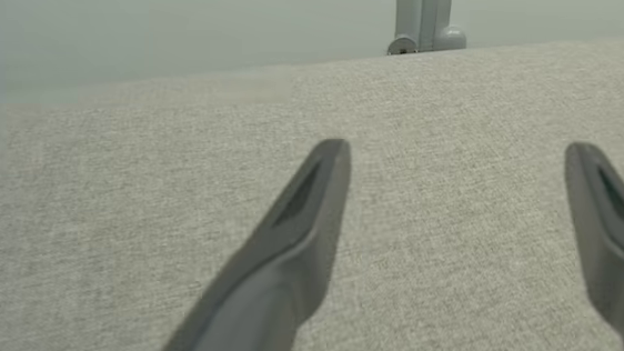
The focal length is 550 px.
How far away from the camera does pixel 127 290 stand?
191 mm

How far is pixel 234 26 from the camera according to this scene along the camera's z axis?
1.950 ft

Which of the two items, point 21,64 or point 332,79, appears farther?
point 21,64

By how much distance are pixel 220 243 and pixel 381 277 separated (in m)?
0.058

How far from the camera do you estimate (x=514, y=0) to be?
63.2cm

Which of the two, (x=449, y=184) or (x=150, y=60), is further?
(x=150, y=60)

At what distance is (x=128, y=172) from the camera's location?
0.240 meters

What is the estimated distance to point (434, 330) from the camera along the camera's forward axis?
16.8cm

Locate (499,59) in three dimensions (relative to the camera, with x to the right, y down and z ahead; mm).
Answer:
(120, -75, 331)

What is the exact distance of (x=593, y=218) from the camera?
79mm

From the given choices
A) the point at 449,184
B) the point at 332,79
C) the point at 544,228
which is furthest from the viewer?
the point at 332,79

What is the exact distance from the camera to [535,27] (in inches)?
26.02

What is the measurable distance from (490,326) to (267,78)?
0.197m

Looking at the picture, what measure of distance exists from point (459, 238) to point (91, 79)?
510 mm

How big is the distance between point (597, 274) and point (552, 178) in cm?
15.4

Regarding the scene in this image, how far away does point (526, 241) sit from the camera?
192 mm

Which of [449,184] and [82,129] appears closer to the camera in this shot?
[449,184]

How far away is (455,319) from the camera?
170 mm

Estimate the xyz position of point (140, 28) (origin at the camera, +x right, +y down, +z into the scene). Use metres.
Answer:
(-0.169, -0.150, 0.581)

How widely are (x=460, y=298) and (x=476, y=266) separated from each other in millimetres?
15

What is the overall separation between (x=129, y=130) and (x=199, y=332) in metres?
0.211

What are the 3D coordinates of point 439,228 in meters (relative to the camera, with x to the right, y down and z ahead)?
(0.048, 0.020, 0.201)

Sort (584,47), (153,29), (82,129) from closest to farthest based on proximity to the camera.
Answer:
(82,129) → (584,47) → (153,29)
